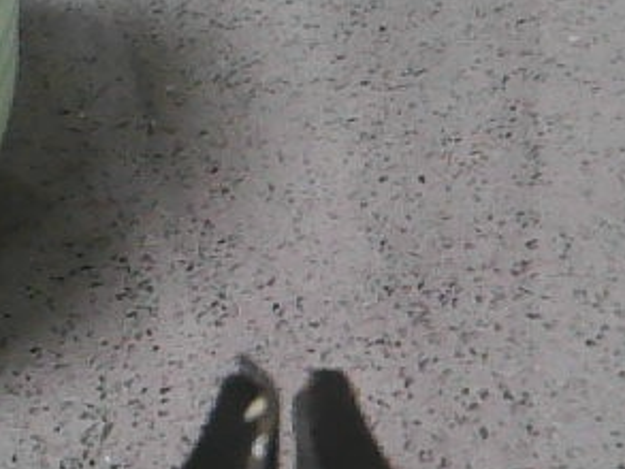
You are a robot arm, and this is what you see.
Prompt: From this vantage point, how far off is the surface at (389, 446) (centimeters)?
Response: 24.3cm

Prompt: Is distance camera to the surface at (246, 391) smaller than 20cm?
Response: yes

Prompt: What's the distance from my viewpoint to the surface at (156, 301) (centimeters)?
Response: 28.2cm

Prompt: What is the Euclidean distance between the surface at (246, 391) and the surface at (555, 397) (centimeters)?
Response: 15.3cm

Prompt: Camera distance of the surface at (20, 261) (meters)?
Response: 0.299m

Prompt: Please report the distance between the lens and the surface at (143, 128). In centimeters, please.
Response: 33.6cm

